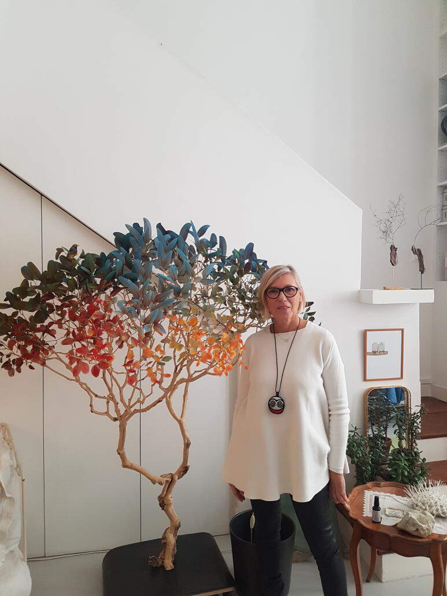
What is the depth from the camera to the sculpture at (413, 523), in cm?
190.4
